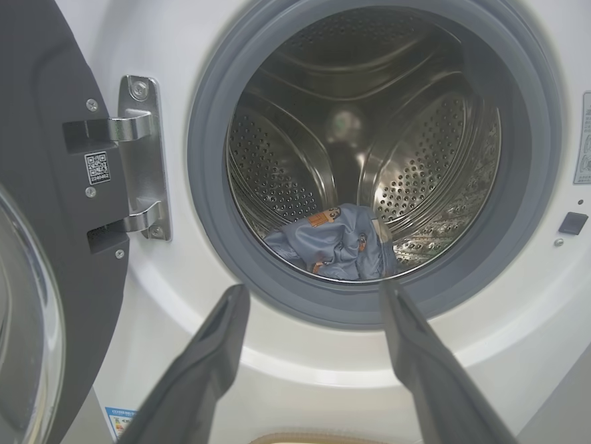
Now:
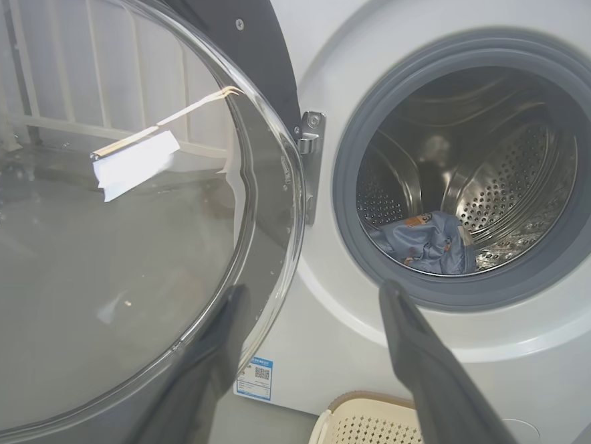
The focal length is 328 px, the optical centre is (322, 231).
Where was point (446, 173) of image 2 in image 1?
[360, 155]
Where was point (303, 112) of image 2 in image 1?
[120, 77]
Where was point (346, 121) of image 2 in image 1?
[191, 89]
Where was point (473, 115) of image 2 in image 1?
[384, 86]
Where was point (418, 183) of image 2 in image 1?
[329, 167]
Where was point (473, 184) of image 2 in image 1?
[390, 166]
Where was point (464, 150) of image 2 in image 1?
[377, 128]
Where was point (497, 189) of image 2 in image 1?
[416, 170]
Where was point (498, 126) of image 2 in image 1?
[412, 99]
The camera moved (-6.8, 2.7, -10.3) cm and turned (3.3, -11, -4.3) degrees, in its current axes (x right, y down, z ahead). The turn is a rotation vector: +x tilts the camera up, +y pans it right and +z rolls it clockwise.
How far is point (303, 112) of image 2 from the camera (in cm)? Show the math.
Same point in image 1: (120, 77)
Lens distortion: small
Without the rotation = (120, 77) rotated by (-3.3, 11, 4.3) degrees = (212, 101)
Shift in x = 212 - 303 = -91 px
Pixels from centre = 212 - 322 = -110 px
Depth = (focal length * move right - pixels from centre * move ahead) / shift = (328 * (-6.8) - (-110) * (-10.3)) / (-91) = (-2230.4 - 1133) / (-91) = -3363.4 / (-91) = 37.0 cm
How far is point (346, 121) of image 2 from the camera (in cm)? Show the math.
Same point in image 1: (191, 89)
Lens distortion: small
Without the rotation = (191, 89) rotated by (-3.3, 11, 4.3) degrees = (271, 111)
Shift in x = 271 - 346 = -75 px
Pixels from centre = 271 - 322 = -51 px
Depth = (focal length * move right - pixels from centre * move ahead) / shift = (328 * (-6.8) - (-51) * (-10.3)) / (-75) = (-2230.4 - 525.3) / (-75) = -2755.7 / (-75) = 36.7 cm
